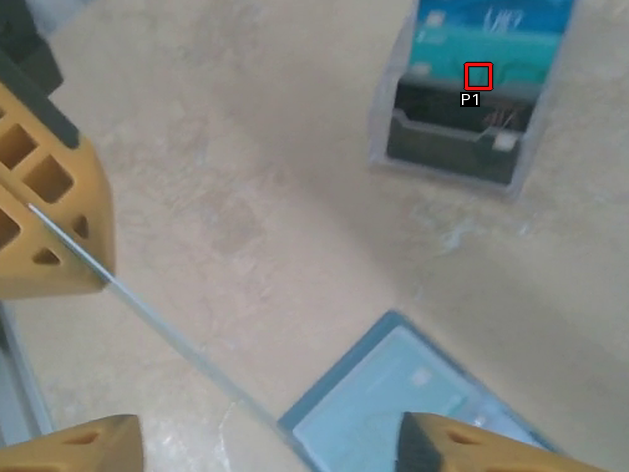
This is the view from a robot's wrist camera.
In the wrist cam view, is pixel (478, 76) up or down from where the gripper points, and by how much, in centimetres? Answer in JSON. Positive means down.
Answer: {"down_cm": -3.6}
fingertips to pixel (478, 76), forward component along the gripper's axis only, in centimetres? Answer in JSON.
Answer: {"result_cm": 27.0}
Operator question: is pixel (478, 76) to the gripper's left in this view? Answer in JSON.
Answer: {"result": false}
